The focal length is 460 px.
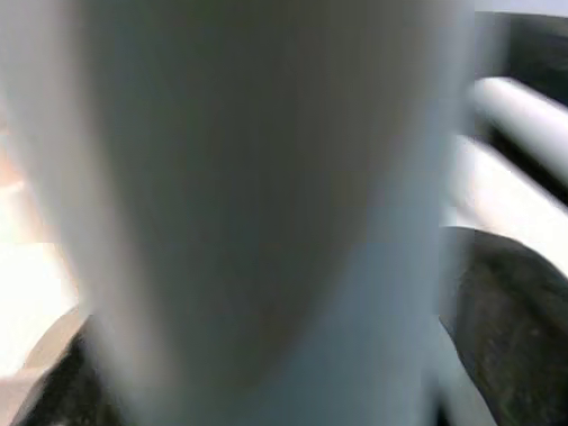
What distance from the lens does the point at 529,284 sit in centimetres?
6.8

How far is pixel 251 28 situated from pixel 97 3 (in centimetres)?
1.7

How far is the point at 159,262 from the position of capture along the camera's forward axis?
2.40 inches

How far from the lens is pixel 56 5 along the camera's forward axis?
0.065 m

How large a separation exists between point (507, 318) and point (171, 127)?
5.4 centimetres

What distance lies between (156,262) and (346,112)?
32 millimetres

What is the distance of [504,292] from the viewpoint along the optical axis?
0.069 metres

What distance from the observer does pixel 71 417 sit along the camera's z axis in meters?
0.058

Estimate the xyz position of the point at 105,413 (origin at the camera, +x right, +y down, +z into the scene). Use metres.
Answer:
(-0.024, 0.027, 0.061)

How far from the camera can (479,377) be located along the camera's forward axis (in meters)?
0.072

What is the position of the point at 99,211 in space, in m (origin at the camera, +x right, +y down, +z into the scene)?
(-0.026, 0.000, 0.063)

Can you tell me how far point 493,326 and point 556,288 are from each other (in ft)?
0.033

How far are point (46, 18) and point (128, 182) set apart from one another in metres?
0.037

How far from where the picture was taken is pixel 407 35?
2.13 inches

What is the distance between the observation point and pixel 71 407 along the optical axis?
58mm

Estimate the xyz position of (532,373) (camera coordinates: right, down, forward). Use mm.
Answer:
(33, 22, 62)

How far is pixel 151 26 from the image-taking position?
0.047 meters
